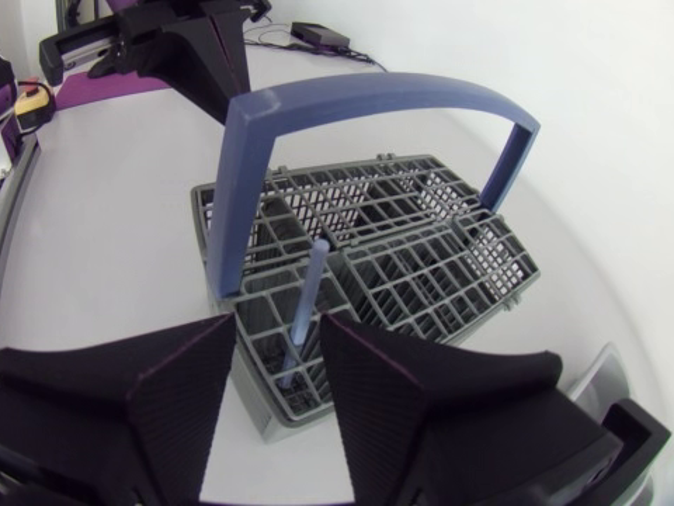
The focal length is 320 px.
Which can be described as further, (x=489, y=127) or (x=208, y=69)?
(x=489, y=127)

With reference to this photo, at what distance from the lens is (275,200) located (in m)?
0.188

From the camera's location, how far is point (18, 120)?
1.046 feet

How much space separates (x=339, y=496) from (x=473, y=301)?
0.167 m

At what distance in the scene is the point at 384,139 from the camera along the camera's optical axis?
0.540m

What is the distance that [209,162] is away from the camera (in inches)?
15.13

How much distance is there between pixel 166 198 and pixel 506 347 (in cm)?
42.2

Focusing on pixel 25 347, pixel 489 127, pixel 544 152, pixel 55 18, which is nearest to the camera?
pixel 25 347

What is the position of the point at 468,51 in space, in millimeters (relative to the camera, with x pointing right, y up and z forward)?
(345, 477, 623)

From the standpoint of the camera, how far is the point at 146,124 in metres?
0.415

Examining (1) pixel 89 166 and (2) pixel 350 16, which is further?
(2) pixel 350 16

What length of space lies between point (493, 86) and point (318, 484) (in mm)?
785

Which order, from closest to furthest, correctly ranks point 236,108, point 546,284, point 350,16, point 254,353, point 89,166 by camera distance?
point 236,108
point 254,353
point 89,166
point 546,284
point 350,16

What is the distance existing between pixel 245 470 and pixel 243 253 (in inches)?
6.64

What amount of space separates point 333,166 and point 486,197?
12.8 cm

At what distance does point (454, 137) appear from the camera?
64.8 cm

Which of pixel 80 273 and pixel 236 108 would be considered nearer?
pixel 236 108

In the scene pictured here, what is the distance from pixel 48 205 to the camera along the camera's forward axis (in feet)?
0.875

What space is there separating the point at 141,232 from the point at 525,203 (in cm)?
63.5

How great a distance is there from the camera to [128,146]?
370mm

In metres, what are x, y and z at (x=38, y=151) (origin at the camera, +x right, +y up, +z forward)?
(-0.442, 0.152, 0.304)

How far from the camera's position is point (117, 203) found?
0.301m

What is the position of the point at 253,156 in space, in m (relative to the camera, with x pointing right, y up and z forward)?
(-0.024, 0.029, 0.090)
